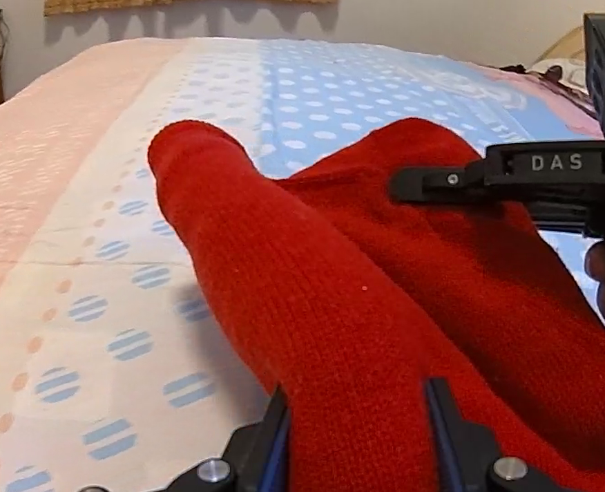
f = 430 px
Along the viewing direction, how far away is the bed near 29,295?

11.1 inches

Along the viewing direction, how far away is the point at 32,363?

9.0 inches

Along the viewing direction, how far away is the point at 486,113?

30.3 inches

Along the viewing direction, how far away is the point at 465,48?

82.3 inches

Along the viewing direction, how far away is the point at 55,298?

11.1 inches

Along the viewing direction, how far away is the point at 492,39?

81.7 inches

